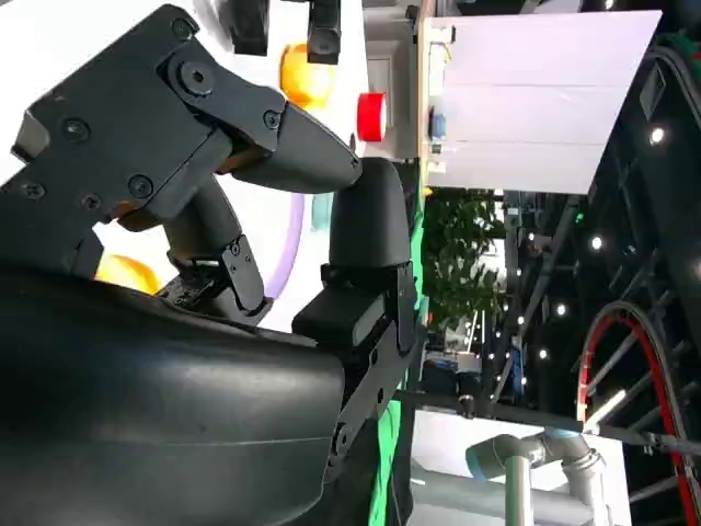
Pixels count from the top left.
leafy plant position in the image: (x=466, y=285)
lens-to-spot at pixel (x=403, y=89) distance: 2.39m
